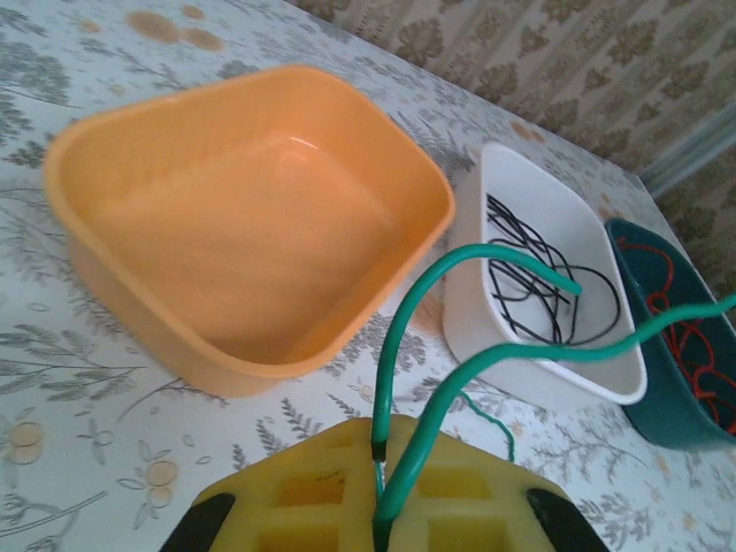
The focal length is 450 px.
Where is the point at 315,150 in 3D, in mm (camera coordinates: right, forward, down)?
(-47, 377, -107)

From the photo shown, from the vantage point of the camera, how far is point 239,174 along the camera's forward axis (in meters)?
0.325

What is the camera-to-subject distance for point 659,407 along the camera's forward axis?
0.381 meters

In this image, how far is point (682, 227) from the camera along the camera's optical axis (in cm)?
81.8

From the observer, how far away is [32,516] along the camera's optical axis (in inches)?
6.92

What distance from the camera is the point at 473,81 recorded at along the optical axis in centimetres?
65.1

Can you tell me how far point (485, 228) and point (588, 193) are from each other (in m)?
0.418

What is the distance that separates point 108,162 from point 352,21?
1.420 feet

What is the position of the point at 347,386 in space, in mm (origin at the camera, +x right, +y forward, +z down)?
(-15, 280, 69)

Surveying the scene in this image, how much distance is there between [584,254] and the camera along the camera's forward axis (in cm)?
45.2

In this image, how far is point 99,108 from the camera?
0.297 meters

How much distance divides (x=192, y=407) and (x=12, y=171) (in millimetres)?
166

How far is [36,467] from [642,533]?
0.398m

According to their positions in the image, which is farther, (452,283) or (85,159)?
(452,283)

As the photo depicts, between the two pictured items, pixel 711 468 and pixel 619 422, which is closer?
pixel 619 422

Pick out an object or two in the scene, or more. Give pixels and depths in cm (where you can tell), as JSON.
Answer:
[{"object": "dark green cable", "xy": [389, 350]}, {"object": "empty orange tub", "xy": [254, 220], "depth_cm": 31.0}]

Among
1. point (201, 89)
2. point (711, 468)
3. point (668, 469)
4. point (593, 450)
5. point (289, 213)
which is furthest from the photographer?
point (711, 468)

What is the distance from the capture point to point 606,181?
2.418ft
